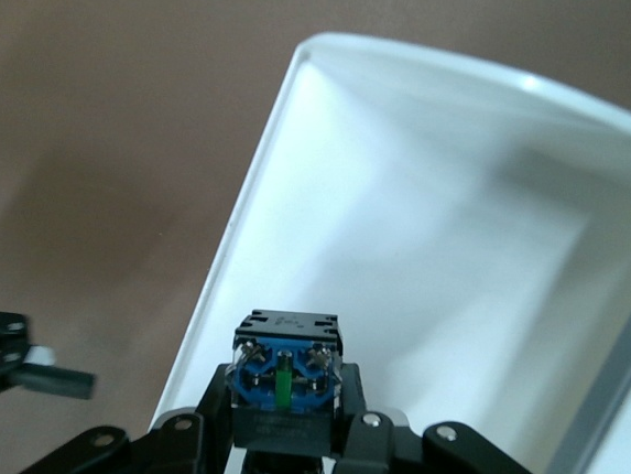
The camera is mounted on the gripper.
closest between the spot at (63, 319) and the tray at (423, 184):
The tray at (423, 184)
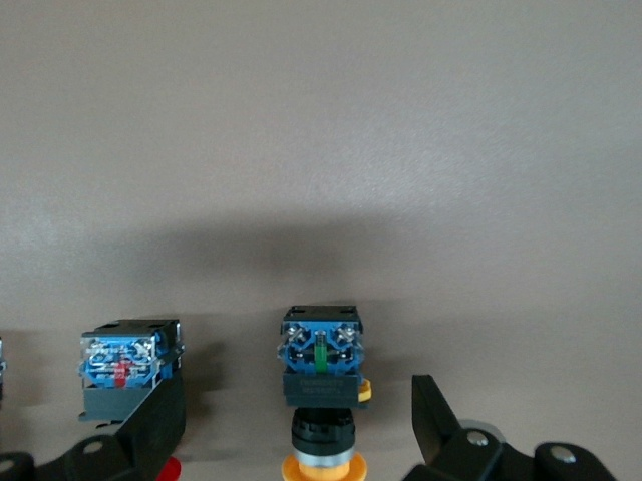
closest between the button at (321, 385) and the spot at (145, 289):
The button at (321, 385)
